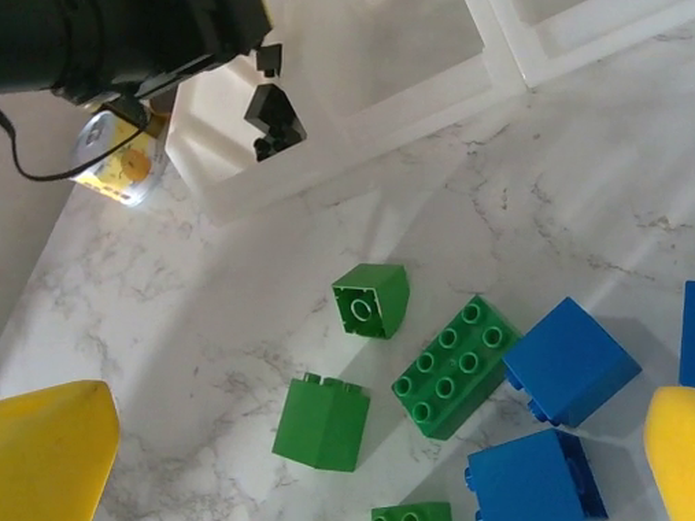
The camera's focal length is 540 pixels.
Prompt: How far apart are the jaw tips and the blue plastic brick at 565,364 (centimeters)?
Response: Approx. 14.1 centimeters.

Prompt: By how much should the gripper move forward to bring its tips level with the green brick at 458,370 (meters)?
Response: Approx. 0.126 meters.

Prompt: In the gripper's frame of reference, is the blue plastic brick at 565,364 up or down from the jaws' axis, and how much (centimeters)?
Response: 7.3 centimeters down.

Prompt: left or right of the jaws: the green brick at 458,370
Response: Right.

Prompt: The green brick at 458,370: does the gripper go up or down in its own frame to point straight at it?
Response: Down.

